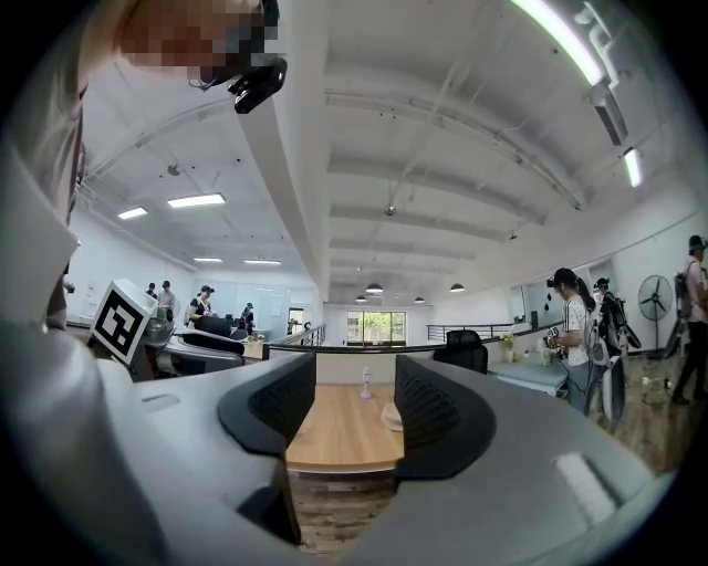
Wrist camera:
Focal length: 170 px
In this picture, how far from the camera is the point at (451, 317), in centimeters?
around 646 cm

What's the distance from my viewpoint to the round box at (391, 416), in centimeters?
around 63 cm

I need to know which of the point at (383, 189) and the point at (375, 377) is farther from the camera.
the point at (383, 189)

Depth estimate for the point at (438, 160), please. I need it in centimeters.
around 225 cm

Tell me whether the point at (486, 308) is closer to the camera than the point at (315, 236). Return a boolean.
false

